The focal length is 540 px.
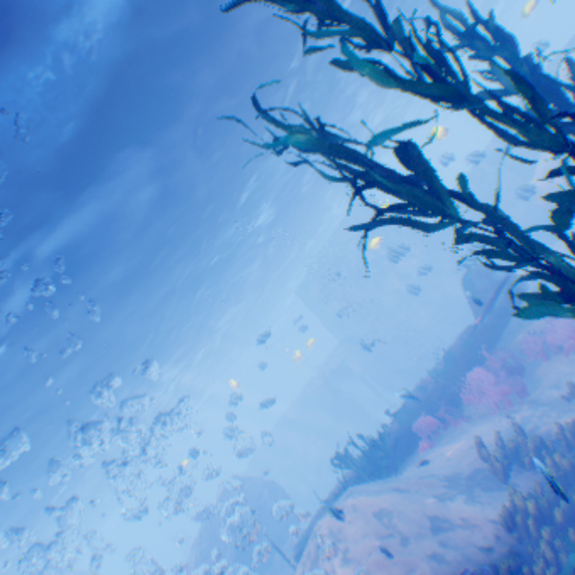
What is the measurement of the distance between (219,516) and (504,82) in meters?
24.0

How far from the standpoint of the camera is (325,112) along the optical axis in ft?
80.1

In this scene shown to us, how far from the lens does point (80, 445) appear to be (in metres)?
27.8

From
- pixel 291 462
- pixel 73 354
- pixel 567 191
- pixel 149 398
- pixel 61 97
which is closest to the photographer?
pixel 567 191

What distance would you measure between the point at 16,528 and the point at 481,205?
31351 millimetres

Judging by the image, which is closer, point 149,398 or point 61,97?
point 61,97

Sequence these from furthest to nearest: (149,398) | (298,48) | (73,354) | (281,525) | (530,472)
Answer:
(149,398) → (281,525) → (73,354) → (298,48) → (530,472)

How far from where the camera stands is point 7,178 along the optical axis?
984 centimetres

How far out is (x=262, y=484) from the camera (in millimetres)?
28214

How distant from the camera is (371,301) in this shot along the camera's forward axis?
36827 mm

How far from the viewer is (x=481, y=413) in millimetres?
15422

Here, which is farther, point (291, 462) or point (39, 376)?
point (291, 462)

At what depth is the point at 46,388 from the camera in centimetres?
1873

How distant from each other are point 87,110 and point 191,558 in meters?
20.7

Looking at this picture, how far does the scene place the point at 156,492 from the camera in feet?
264

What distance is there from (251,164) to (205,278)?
7384 millimetres

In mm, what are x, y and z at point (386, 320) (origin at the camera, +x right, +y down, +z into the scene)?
(6007, 1902, 35972)

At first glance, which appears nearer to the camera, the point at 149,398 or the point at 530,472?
the point at 530,472

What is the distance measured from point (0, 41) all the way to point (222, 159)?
10759 millimetres

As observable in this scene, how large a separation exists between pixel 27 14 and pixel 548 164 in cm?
2442

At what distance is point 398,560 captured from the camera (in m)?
10.9

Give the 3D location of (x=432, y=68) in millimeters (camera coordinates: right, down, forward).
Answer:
(1144, -1792, 4427)

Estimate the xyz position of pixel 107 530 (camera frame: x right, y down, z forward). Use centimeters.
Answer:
(-2066, 2706, 6158)
